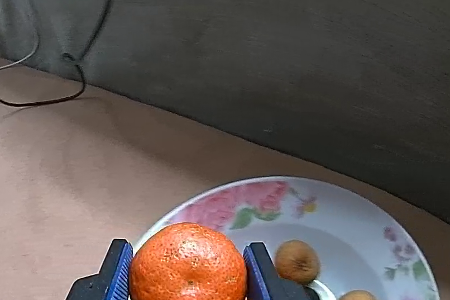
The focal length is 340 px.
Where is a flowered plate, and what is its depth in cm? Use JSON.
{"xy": [413, 258], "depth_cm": 14.9}
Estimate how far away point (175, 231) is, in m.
0.112
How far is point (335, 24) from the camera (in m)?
0.150
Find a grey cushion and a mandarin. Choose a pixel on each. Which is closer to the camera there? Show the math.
Grey cushion: pixel (349, 34), depth ≈ 14.9 cm
Mandarin: pixel (187, 281), depth ≈ 9.9 cm
Comparison: 9.9 < 14.9
Closer to the camera: mandarin
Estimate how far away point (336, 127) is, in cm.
20.0
